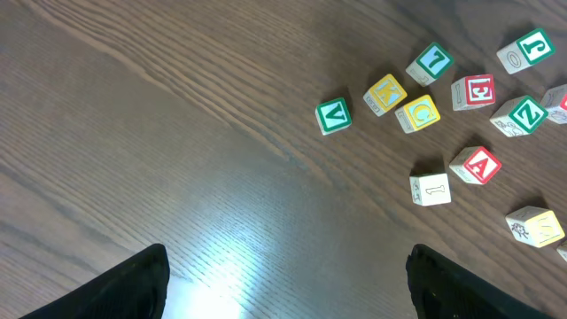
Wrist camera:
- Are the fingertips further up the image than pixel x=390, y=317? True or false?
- True
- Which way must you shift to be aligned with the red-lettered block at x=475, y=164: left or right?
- Right
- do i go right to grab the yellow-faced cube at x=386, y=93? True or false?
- True
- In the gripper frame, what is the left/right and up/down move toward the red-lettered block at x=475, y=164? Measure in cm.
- Right: 19.5 cm; down: 6.1 cm
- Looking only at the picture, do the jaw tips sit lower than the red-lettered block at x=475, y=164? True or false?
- True
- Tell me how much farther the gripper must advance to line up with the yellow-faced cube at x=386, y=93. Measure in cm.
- 23.0 cm
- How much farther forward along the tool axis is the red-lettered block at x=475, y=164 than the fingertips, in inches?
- 7.5 in
